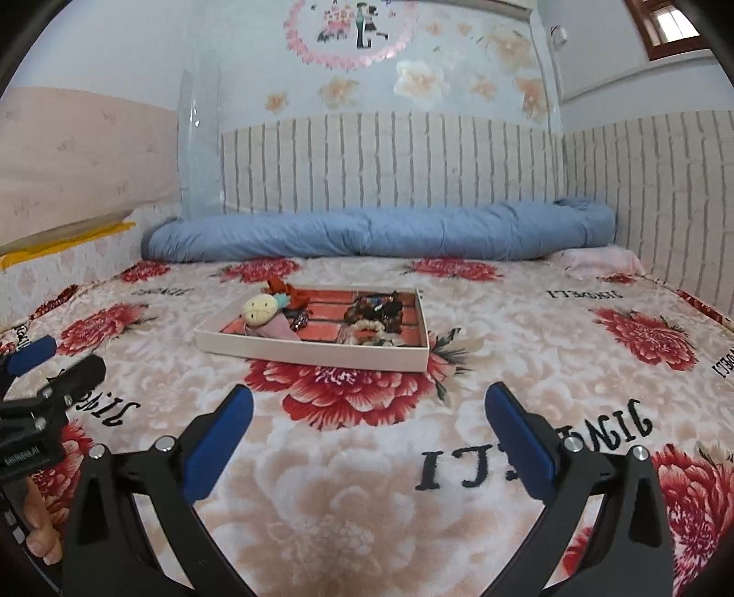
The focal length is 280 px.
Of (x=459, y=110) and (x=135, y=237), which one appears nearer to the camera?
(x=135, y=237)

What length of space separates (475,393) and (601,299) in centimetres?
54.1

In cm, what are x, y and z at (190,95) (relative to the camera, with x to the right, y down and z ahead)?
(-98.6, -114.1, 101.4)

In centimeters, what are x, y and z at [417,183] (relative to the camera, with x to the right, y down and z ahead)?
(23.4, -56.0, 124.7)

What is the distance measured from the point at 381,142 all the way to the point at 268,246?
74.1 centimetres

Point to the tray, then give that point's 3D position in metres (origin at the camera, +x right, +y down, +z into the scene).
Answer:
[312,352], at (-0.068, 0.064, 0.340)

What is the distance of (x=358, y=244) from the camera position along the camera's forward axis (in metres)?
0.920

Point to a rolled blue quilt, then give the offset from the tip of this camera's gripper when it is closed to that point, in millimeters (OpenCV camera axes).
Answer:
[376, 232], offset (28, -263, 789)

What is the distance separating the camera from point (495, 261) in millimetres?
892

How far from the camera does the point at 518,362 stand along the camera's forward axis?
33.6 cm

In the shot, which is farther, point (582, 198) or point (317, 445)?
point (582, 198)

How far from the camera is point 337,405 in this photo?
28.2 cm

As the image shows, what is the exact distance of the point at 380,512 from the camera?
0.162 meters

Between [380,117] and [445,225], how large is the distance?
26.94 inches

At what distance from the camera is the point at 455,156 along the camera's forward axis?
1.187 meters

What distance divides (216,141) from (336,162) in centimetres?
68.9

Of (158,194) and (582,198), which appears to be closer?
(582,198)

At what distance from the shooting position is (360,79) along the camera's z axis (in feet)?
3.502

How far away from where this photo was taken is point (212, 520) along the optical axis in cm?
13.7
